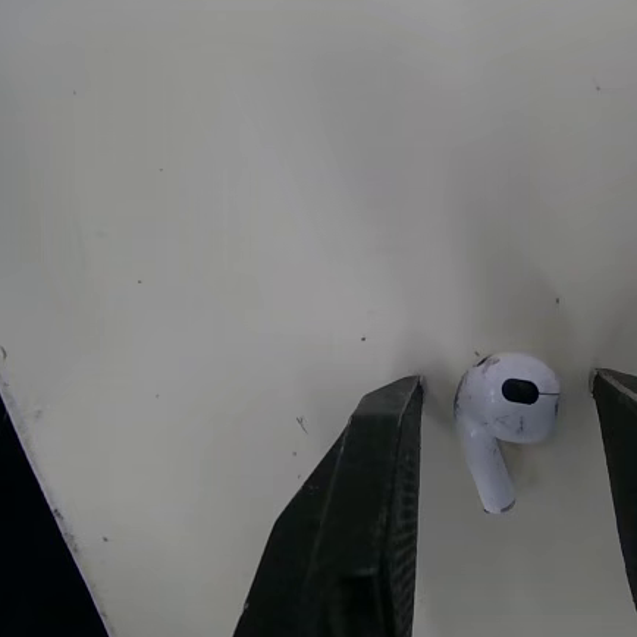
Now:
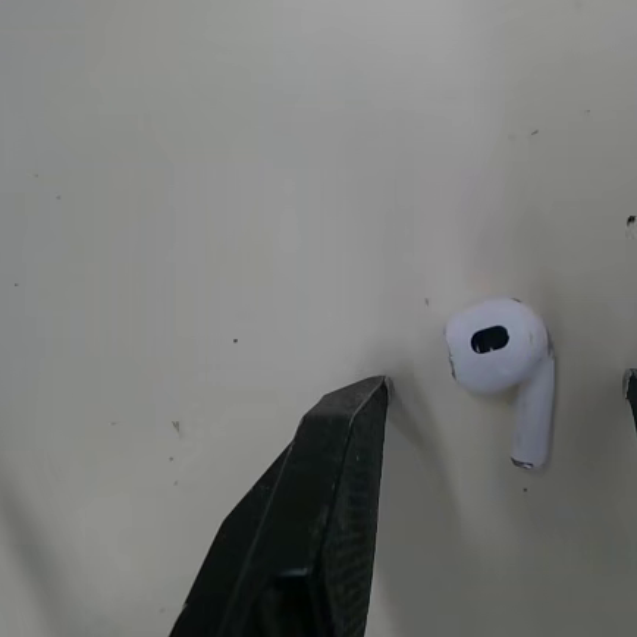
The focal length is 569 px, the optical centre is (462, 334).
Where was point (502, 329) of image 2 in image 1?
moved
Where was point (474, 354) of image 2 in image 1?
moved
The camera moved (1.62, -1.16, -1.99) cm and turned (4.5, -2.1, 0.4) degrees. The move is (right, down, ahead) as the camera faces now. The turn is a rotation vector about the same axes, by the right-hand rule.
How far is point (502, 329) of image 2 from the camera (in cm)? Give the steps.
In image 1: it moved, so can't triangulate
Depth ~ 9.7 cm
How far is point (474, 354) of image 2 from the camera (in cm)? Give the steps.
In image 1: it moved, so can't triangulate
Depth ~ 9.6 cm
